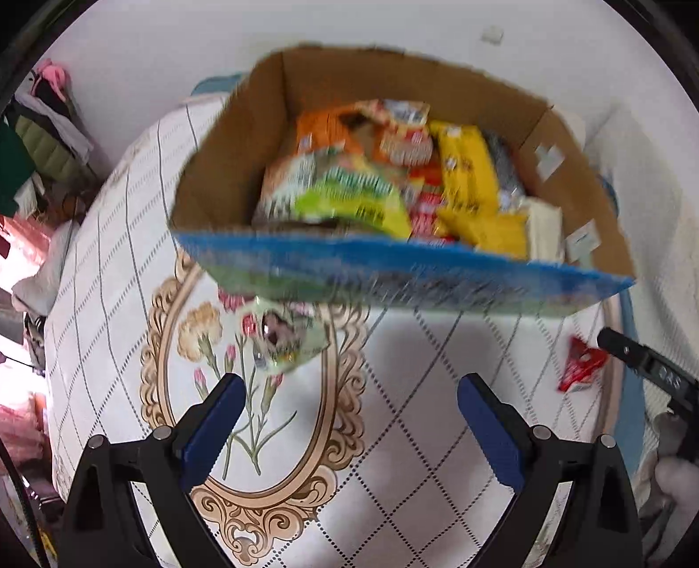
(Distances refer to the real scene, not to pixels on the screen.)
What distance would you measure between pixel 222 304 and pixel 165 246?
97 mm

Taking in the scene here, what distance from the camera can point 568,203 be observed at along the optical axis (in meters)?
0.217

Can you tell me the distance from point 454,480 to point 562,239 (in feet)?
0.821

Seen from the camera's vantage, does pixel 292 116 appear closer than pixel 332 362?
No

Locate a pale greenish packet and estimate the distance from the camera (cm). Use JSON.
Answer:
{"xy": [286, 337], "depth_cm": 19.7}

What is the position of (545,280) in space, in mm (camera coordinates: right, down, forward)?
(121, -4, 136)

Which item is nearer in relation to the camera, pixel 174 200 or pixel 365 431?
pixel 174 200

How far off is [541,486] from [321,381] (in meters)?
0.181

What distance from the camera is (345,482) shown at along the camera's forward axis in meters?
0.179

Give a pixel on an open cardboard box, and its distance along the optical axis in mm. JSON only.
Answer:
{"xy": [242, 143], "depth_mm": 190}

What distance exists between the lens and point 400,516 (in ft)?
0.549

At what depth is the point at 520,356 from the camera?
0.210 m

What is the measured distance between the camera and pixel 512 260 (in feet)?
0.383

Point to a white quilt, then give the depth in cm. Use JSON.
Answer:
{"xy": [415, 395], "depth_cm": 19.8}

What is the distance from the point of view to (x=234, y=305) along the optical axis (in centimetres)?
21.9

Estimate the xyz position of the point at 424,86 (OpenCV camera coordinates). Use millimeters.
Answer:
(83, -227, 239)

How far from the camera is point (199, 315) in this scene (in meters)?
0.213

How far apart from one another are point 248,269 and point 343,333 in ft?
0.319

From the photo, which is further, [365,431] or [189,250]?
[365,431]

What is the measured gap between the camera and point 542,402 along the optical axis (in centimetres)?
19.8
